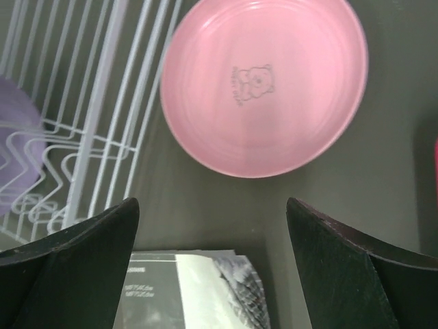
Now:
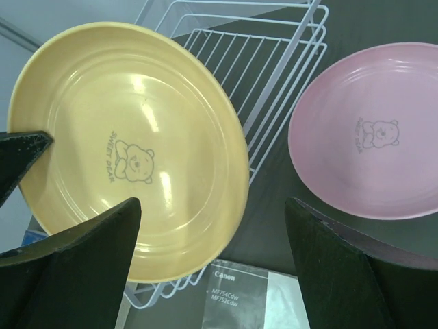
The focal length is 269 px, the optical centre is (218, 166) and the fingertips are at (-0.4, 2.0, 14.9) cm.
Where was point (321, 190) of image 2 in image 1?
[210, 159]
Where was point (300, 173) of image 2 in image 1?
[182, 144]
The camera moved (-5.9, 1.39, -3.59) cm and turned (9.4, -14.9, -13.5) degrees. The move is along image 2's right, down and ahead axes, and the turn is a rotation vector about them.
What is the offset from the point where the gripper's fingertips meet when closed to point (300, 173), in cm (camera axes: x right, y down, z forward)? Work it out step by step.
Same point in image 1: (182, 144)
Lens distortion: small
With the camera's turn undone = (182, 144) rotated by (-9.4, 14.9, 13.5) degrees = (253, 189)
Disparity in x = 253 - 300 = -47 px
Pixels from centre = 253 - 218 = 35 px
Depth = (focal length * move right - pixels from centre * move ahead) / disparity = (269 * (-5.9) - 35 * (-3.59)) / (-47) = (-1587.1 - (-125.65)) / (-47) = -1461.45 / (-47) = 31.1 cm
Right of the camera = (x - centre x) * depth / focal length = (300 - 218) * 31.1 / 269 = 9.5 cm
Down from the camera = (y - centre y) * depth / focal length = (173 - 166) * 31.1 / 269 = 0.8 cm
Offset = (right, down, depth) - fingertips = (9.5, 0.8, 31.1) - (-0.4, 2.0, 14.9) = (9.9, -1.2, 16.2) cm
Between the fingers? no
